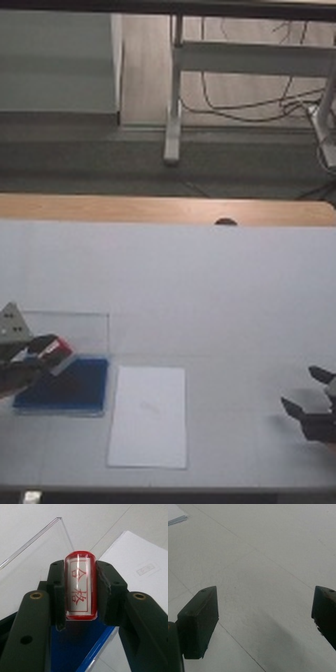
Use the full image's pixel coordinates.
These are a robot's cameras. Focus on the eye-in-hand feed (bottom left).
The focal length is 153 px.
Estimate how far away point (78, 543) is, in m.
0.27
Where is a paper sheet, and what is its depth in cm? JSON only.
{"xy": [162, 577], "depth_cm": 22.7}
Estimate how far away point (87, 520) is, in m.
0.29
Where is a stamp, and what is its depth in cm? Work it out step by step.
Location: (80, 586)
Endpoints: (80, 551), (80, 620)
Apparent size = 620 − 551 = 69 px
Real size ≈ 4.8 cm
Distance from the camera = focal length × real size / apparent size = 153 × 4.8 / 69 = 10.6 cm
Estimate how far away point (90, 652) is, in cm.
17.6
